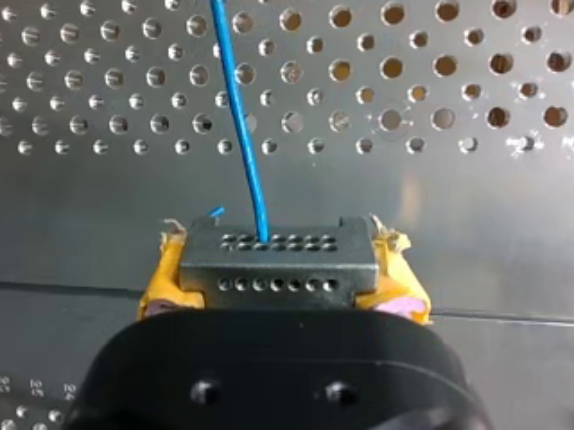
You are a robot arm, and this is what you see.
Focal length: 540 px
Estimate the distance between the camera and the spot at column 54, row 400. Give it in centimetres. 27.7
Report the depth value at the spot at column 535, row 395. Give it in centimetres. 22.1
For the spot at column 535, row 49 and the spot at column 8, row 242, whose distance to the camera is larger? spot at column 8, row 242
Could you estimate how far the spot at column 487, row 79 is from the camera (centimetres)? 20.8
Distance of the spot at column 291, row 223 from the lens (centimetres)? 23.4
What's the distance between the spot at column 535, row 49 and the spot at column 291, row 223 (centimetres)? 11.5
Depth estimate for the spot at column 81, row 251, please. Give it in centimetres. 26.0
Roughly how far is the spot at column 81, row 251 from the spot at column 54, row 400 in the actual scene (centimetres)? 8.3
